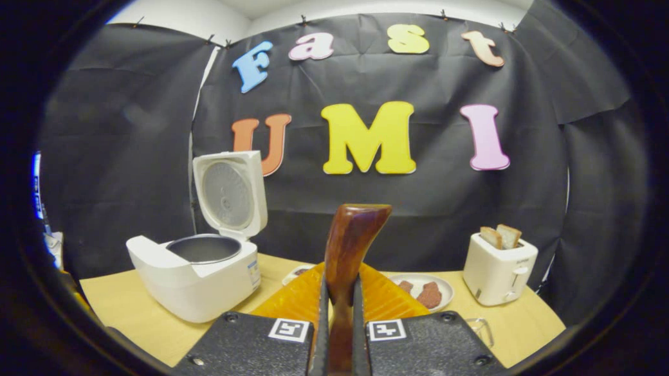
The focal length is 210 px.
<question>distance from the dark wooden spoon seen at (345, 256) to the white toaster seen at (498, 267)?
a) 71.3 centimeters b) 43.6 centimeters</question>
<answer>b</answer>
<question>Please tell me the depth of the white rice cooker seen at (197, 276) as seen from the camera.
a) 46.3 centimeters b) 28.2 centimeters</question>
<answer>b</answer>
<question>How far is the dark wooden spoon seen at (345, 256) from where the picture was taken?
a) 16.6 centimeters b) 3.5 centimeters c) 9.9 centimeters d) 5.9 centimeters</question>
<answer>c</answer>
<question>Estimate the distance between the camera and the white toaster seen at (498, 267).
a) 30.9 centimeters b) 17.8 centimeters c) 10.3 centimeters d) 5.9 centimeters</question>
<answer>a</answer>
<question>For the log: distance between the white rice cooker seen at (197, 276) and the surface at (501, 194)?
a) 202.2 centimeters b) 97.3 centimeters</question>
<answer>b</answer>
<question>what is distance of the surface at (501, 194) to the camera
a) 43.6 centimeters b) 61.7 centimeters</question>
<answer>b</answer>
